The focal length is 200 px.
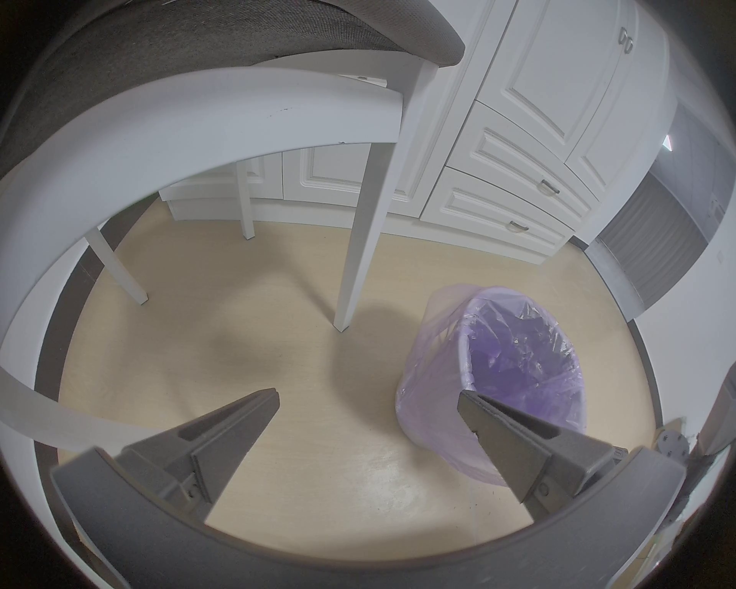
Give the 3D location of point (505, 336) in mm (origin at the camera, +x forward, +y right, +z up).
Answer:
(246, 199, -60)

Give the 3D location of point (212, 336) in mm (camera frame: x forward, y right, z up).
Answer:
(331, -306, -83)

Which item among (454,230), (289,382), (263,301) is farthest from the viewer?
(454,230)

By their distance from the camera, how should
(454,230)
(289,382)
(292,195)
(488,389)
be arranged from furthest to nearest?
(454,230) > (292,195) > (289,382) > (488,389)

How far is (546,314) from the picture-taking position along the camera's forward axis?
0.23 m

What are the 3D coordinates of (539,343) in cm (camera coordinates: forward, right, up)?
(22.5, 25.2, -7.1)

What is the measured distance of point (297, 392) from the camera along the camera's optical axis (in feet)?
1.04

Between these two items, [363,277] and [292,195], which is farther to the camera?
[292,195]

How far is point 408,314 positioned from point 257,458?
1.392 ft

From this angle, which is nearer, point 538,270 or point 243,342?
point 243,342

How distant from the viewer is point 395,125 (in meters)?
0.12

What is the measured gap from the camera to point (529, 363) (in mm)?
231

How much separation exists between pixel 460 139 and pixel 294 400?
668 millimetres

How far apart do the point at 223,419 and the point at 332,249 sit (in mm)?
518

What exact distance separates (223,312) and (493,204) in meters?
0.80

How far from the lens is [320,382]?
0.34 meters

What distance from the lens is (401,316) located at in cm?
46.3

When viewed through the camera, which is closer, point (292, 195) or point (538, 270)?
point (292, 195)

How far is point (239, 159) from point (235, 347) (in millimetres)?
371

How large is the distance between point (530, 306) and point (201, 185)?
2.516 feet

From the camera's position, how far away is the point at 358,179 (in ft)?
1.54

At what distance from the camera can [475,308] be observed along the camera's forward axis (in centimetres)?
20.0

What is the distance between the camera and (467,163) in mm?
429
